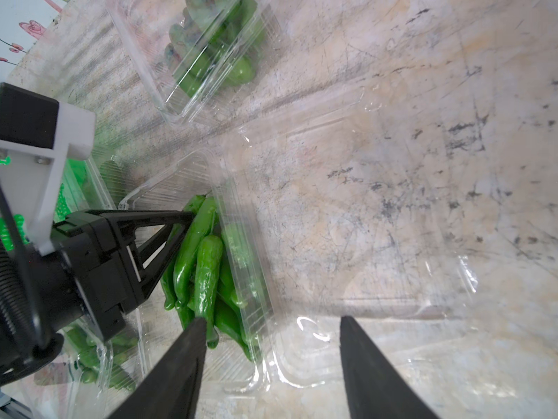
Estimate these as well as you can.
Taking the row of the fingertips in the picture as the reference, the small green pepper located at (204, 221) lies above it.
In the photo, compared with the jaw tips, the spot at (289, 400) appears lower.
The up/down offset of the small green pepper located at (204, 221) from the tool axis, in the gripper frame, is 2 cm down.
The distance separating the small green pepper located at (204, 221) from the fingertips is 13 cm.
